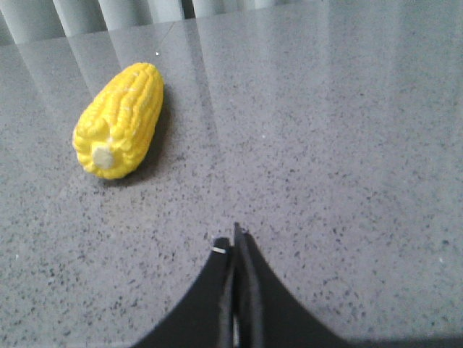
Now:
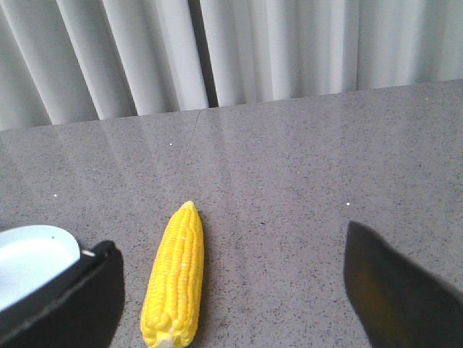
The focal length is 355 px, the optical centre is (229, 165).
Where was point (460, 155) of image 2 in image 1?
[457, 24]
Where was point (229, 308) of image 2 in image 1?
[189, 146]
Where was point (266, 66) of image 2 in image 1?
out of view
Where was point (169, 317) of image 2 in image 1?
[105, 123]
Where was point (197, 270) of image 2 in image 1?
[150, 102]
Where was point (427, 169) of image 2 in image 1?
[421, 35]
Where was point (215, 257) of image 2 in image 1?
[177, 113]
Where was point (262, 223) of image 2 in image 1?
[235, 86]
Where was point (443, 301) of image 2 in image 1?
on the gripper
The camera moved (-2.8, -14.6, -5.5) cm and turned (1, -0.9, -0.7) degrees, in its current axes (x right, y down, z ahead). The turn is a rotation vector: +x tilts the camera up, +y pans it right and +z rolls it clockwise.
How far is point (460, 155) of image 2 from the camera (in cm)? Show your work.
In image 1: (457, 24)
Lens distortion: small
Without the rotation = (457, 24) rotated by (-1, 0.9, 0.7) degrees = (465, 33)
Shift in y = 33 - 155 = -122 px
Pixels from centre = 33 - 165 = -132 px
Depth = (focal length * move down - pixels from centre * move ahead) / shift = (355 * (-14.6) - (-132) * (-5.5)) / (-122) = (-5183 - 726) / (-122) = -5909 / (-122) = 48.4 cm
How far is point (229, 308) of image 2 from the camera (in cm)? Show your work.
In image 1: (189, 146)
Lens distortion: small
Without the rotation = (189, 146) rotated by (-1, 0.9, 0.7) degrees = (195, 152)
Shift in y = 152 - 308 = -156 px
Pixels from centre = 152 - 165 = -13 px
Depth = (focal length * move down - pixels from centre * move ahead) / shift = (355 * (-14.6) - (-13) * (-5.5)) / (-156) = (-5183 - 71.5) / (-156) = -5254.5 / (-156) = 33.7 cm
